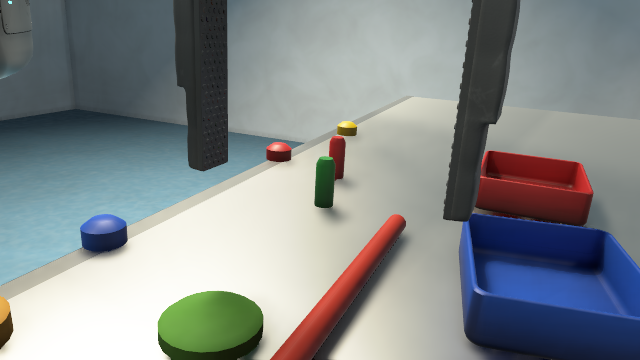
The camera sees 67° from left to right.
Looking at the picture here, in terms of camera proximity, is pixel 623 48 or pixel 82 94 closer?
pixel 623 48

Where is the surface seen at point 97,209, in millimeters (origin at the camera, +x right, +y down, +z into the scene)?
(-1189, 158, 2583)

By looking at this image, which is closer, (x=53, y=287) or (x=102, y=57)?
(x=53, y=287)

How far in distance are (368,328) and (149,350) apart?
0.345 feet

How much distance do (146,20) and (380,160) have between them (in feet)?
15.205

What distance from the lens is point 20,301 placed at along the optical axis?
252 mm

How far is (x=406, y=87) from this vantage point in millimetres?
3806

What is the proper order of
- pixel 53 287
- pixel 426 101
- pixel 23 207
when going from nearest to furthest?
pixel 53 287
pixel 426 101
pixel 23 207

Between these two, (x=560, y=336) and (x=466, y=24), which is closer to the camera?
(x=560, y=336)

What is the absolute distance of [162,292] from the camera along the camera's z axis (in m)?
0.267

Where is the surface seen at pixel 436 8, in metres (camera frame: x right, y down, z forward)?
(0.860, -1.266, 3.568)

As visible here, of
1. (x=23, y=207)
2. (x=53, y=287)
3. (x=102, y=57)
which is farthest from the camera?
(x=102, y=57)

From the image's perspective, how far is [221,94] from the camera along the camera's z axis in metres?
0.264

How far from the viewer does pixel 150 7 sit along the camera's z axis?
4.539m

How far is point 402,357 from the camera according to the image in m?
0.224

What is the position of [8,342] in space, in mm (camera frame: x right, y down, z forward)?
(-142, 74, 220)

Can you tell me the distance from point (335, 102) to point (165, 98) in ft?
5.869

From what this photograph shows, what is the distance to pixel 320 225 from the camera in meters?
0.368

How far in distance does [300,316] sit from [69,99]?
5.667m

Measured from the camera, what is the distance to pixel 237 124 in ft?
14.777

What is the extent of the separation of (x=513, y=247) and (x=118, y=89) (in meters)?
5.213

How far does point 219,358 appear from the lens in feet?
0.697

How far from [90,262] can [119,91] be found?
16.817 ft
